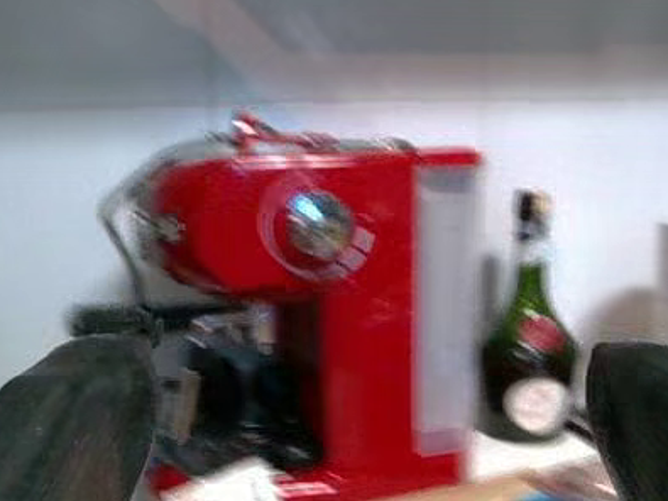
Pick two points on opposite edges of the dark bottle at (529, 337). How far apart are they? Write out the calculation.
Real size ≈ 23.7 cm
Edge pixels: (529, 190), (529, 440)
Size in the image = 440 - 190 = 250 px
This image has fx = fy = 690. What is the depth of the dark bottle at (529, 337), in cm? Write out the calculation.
Depth = focal length × real size / size in the image = 690 × 23.7 / 250 = 65.4 cm
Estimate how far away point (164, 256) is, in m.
0.508
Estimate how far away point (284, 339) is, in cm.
56.0
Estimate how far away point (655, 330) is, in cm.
64.0
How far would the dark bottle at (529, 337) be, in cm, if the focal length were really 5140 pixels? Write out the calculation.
Depth = focal length × real size / size in the image = 5140 × 23.7 / 250 = 487.3 cm
